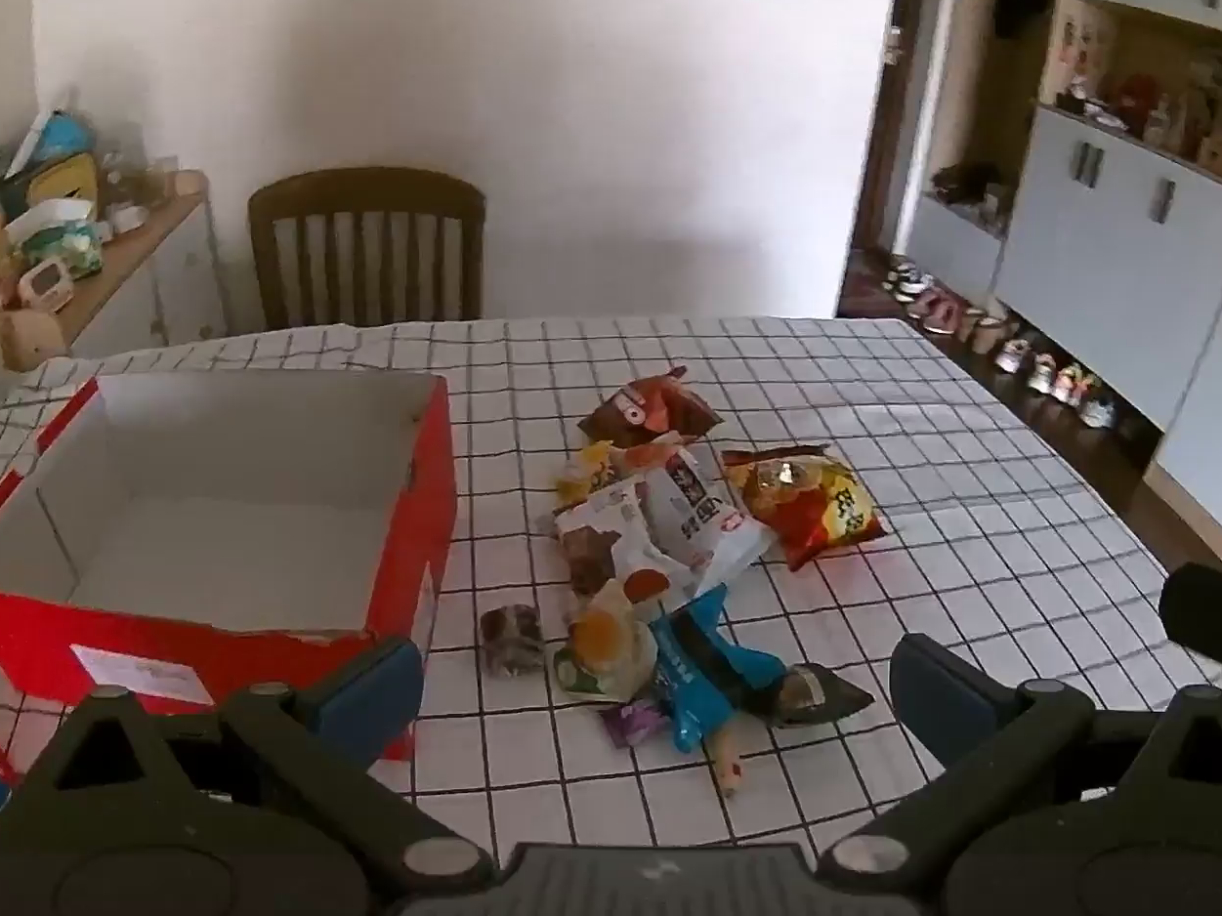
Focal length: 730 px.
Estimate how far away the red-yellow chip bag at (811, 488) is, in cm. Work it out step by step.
Actual size ≈ 6.5 cm
Opposite edges: (762, 521), (846, 465)
Size in pixels = √((846 - 762)² + (521 - 465)²) = 101 px
Distance from the camera = focal length · actual size / size in pixels = 730 · 6.5 / 101 = 47.0 cm
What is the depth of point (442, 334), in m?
0.689
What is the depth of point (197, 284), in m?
1.014
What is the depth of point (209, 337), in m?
1.080
